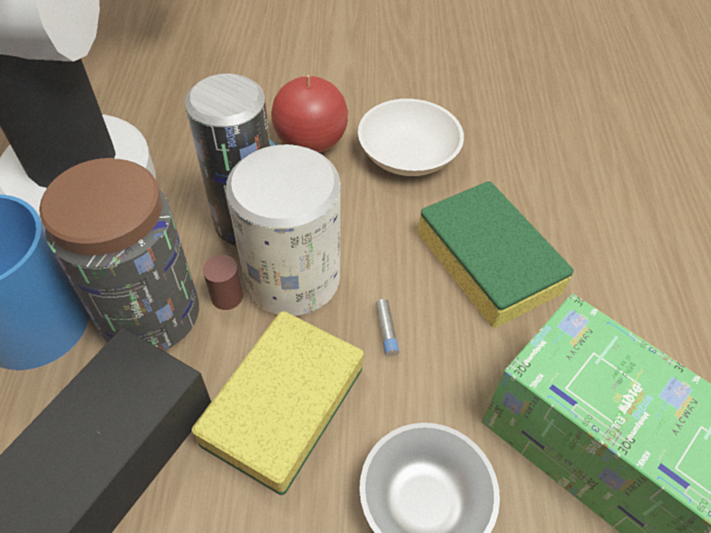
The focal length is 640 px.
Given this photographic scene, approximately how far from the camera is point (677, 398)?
1.192 feet

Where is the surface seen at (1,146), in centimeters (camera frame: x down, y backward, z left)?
(-11.0, -58.3, 32.3)

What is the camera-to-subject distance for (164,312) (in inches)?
16.72

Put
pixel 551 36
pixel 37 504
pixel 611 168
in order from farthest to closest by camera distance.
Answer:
pixel 551 36, pixel 611 168, pixel 37 504

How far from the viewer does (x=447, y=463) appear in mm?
407

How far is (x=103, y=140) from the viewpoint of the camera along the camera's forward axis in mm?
503

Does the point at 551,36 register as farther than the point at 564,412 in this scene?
Yes

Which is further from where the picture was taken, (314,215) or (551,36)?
(551,36)

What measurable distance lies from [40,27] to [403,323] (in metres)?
0.30

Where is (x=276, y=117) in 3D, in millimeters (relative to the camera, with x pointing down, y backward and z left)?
(-128, -550, 68)

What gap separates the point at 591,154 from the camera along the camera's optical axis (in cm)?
59.3

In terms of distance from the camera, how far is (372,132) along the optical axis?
0.59 meters

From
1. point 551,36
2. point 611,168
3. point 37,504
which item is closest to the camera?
point 37,504

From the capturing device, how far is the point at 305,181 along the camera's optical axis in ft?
1.35

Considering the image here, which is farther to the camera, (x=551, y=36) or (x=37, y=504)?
(x=551, y=36)

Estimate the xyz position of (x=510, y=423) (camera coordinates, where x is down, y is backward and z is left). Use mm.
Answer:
(99, -405, -98)

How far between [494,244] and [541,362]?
5.27 inches

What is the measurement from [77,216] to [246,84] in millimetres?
144

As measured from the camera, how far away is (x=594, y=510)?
0.40 meters

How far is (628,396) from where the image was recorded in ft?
1.19

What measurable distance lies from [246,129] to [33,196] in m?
0.20

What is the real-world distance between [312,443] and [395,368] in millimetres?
84

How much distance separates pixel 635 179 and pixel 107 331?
459mm
